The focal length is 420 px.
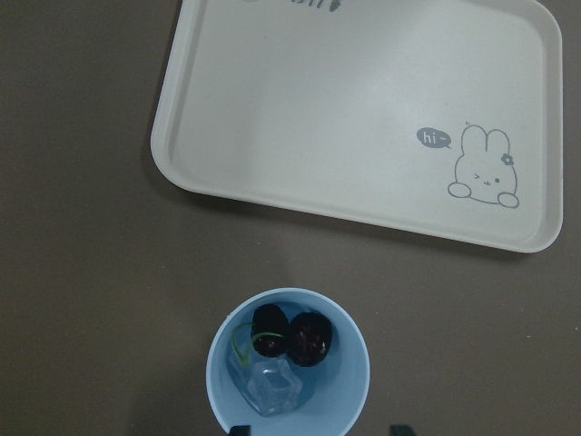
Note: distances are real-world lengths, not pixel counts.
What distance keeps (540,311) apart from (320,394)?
0.189 metres

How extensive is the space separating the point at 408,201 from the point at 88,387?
24.5 centimetres

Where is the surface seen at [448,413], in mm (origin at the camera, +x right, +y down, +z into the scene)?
(108, 132, 288)

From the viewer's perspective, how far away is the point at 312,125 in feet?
1.021

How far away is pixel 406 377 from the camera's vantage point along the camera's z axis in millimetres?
288

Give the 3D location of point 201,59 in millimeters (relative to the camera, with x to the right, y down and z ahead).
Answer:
(-65, -117, 306)

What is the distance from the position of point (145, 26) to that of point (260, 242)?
0.177m

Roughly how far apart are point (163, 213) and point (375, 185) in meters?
0.151

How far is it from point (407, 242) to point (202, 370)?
165 mm

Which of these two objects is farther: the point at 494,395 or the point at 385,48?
the point at 385,48

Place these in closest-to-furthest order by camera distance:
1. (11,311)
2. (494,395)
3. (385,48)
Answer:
1. (11,311)
2. (494,395)
3. (385,48)

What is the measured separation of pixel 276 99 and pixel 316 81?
35 millimetres

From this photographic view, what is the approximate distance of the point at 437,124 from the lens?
0.330m

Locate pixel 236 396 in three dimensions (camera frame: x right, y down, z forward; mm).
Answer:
(-31, 99, 238)

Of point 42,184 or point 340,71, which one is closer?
point 42,184

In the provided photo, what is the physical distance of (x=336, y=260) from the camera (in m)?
0.295

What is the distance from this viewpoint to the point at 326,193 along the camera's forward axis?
0.303 metres

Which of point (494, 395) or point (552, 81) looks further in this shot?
point (552, 81)

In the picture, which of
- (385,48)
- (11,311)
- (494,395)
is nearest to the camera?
(11,311)

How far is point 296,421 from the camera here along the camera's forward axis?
227 millimetres

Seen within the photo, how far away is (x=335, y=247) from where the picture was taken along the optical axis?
11.69 inches

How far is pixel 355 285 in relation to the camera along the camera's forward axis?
0.294 m

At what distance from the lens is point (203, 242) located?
28.2 cm
